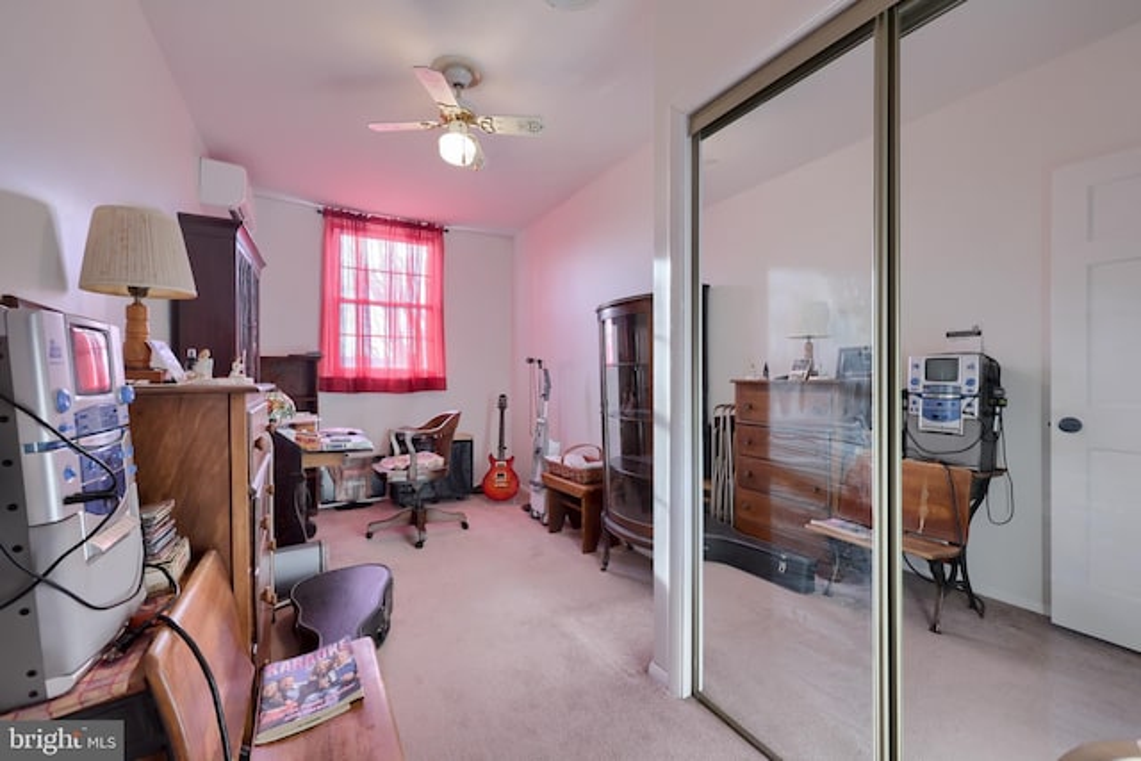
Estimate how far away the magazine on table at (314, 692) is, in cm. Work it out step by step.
Edges: (257, 709), (360, 675)
Actual size ≈ 27.7 cm
Apparent size = sqrt((360 - 257)^2 + (709 - 675)^2) = 108 px
Focal length ≈ 490 px
Distance from the camera = focal length * actual size / apparent size = 490 * 27.7 / 108 = 125.7 cm
